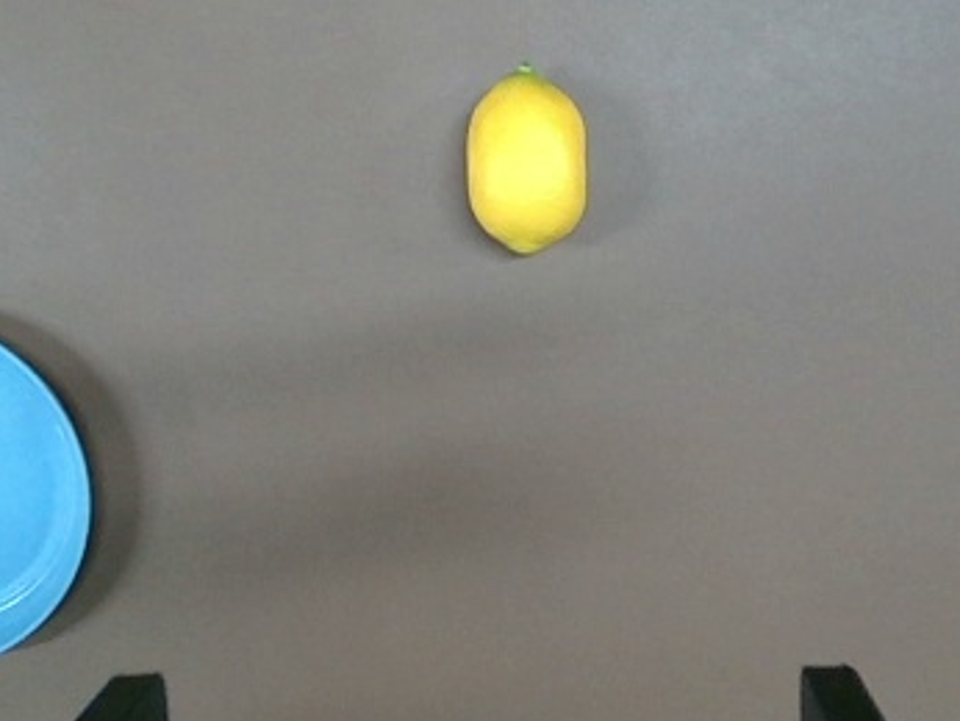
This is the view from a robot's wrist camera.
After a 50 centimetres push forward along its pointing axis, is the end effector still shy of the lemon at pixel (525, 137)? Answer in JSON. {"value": false}
